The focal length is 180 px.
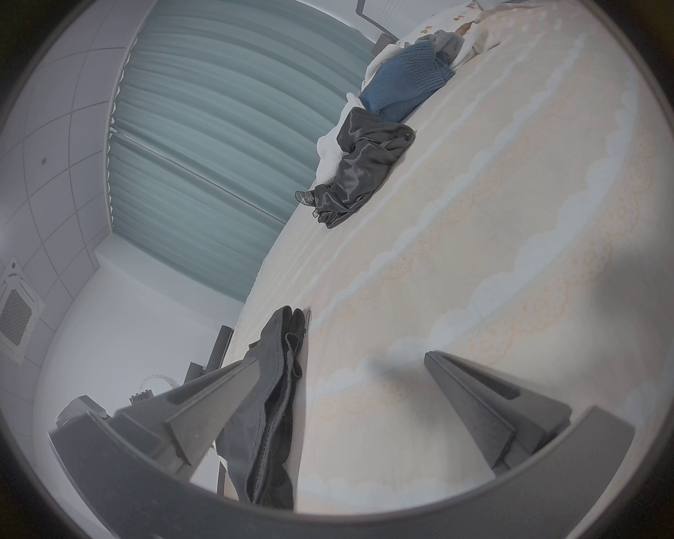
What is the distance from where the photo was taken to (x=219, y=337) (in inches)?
84.70

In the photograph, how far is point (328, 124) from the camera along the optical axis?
3.850 feet

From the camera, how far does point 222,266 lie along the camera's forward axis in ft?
6.949

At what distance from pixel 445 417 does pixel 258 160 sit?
1.778 metres

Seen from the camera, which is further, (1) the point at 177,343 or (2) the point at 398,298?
(1) the point at 177,343

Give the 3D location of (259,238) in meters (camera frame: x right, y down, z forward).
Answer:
(-0.836, -0.342, 1.866)

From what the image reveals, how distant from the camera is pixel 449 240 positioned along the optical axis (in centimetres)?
9.9

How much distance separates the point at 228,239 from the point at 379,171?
209.7 centimetres

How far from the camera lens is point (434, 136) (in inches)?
6.29

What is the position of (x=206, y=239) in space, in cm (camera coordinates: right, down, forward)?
(-152.4, -35.9, 184.2)

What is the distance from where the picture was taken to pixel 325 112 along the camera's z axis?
3.647 feet

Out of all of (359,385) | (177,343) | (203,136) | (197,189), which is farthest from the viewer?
(177,343)

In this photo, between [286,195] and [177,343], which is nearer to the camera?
[286,195]

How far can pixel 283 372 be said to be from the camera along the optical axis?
163 millimetres

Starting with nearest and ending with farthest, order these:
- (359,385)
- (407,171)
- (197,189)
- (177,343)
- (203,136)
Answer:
(359,385) → (407,171) → (203,136) → (197,189) → (177,343)

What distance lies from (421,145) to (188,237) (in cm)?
251.0

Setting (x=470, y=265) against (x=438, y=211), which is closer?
(x=470, y=265)

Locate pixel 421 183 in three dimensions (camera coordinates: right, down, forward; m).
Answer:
(0.078, -0.079, 0.148)

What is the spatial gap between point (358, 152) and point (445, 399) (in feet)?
0.788

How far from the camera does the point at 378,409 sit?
86 mm

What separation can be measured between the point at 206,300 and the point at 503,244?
297.9 cm

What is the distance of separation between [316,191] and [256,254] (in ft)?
6.341

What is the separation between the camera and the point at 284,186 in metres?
1.513
